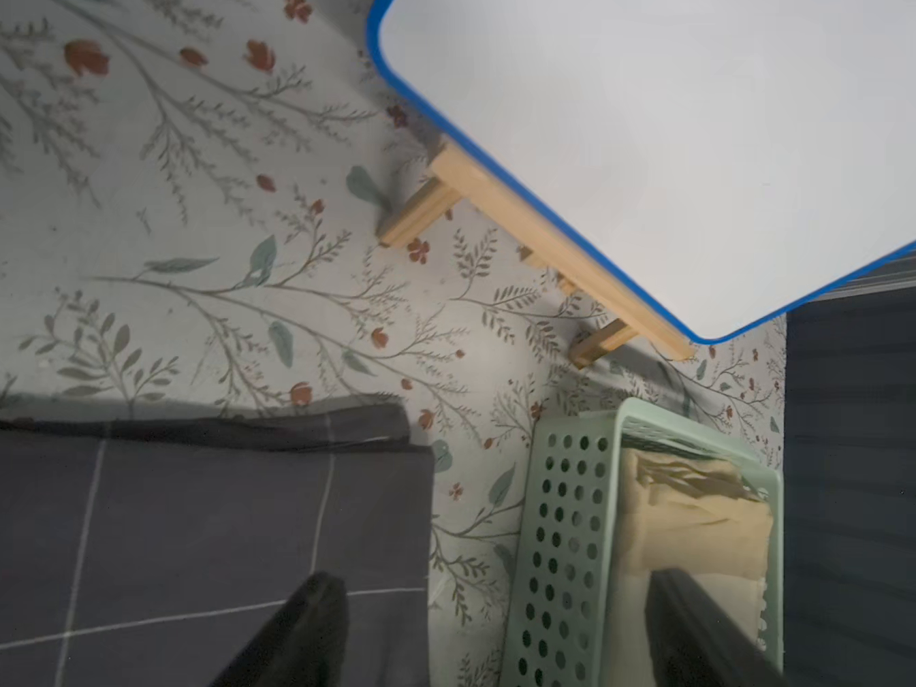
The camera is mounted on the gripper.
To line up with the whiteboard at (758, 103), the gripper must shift right.
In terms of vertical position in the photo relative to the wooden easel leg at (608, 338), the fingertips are further down.
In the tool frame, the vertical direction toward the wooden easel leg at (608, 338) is down.
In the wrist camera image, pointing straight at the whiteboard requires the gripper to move up.
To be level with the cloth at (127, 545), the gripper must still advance 63mm.
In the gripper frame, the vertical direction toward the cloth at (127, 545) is down.
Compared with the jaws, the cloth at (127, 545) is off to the left.
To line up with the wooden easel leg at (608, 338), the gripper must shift right.
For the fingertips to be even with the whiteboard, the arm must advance 167mm.
